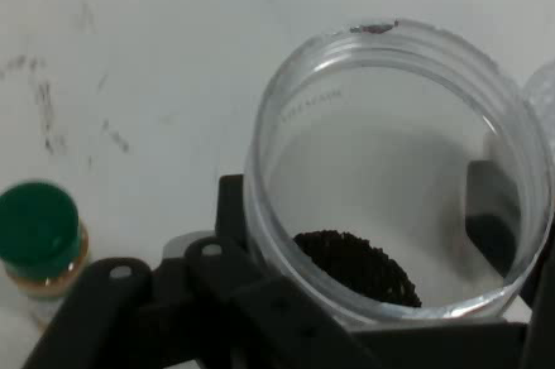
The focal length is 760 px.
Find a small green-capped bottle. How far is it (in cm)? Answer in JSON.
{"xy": [33, 236], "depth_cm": 30.5}
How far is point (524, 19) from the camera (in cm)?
49.9
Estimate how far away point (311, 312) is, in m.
0.112
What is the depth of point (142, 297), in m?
0.134
